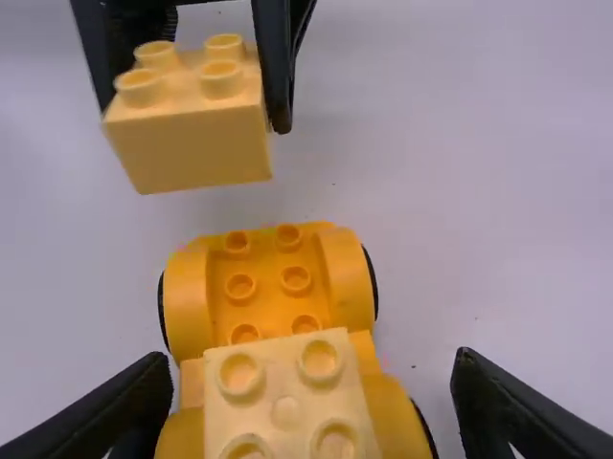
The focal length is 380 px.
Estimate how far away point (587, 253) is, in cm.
14.8
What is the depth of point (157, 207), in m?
0.16
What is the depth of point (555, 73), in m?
0.24
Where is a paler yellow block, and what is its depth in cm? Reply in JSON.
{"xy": [186, 120], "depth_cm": 7.4}
